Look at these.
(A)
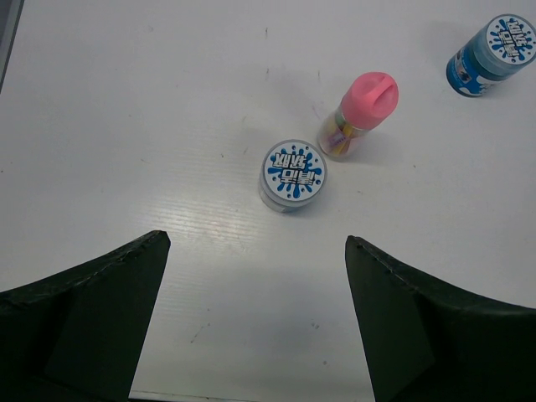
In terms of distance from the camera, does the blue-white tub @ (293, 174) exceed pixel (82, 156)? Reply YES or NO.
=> NO
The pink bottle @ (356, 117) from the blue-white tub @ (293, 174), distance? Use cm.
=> about 7.6cm
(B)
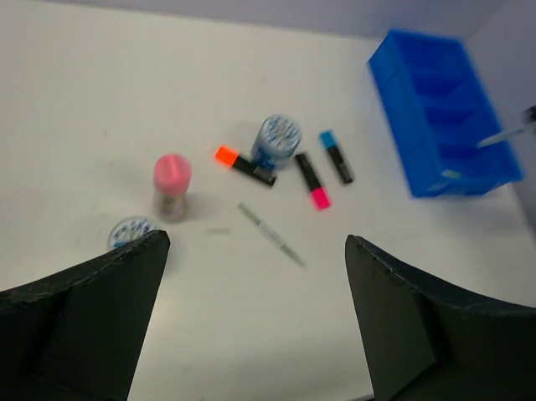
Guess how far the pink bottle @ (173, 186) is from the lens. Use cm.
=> about 36.6cm
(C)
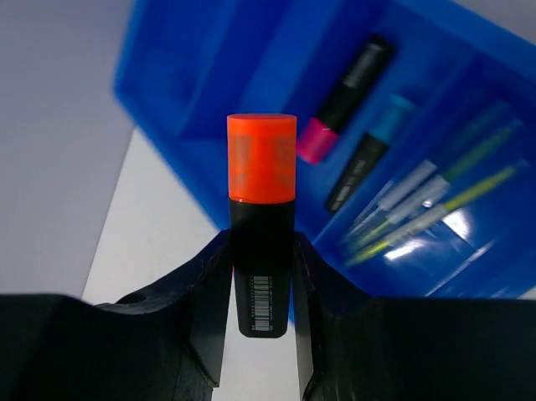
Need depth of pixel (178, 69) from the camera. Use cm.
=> about 35.1cm
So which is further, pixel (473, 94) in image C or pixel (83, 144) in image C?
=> pixel (83, 144) in image C
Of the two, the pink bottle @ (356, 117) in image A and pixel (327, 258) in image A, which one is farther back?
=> pixel (327, 258) in image A
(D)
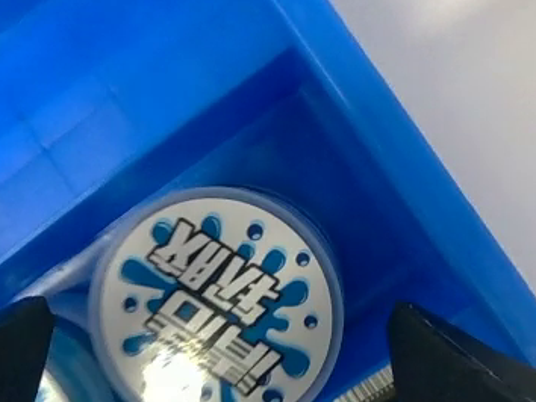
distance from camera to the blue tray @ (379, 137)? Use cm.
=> about 13.2cm
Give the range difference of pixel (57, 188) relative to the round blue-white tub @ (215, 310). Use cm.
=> about 7.6cm
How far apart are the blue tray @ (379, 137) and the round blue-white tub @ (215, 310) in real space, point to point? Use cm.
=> about 5.7cm
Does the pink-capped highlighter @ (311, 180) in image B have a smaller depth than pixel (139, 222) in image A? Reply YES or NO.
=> NO
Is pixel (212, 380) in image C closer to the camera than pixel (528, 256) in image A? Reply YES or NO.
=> YES
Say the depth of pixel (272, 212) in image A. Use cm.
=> about 37.6cm
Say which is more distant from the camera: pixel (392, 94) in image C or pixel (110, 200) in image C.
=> pixel (110, 200) in image C
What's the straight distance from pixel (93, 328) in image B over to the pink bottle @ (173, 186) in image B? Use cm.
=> about 28.8cm
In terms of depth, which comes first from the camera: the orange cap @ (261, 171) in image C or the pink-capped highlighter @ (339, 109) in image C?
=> the orange cap
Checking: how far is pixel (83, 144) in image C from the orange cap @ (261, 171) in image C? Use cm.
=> about 39.9cm
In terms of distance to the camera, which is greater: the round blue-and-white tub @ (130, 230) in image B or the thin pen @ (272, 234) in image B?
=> the thin pen
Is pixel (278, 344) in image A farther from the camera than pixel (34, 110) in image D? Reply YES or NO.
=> YES
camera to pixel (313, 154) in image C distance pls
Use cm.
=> about 26.7cm
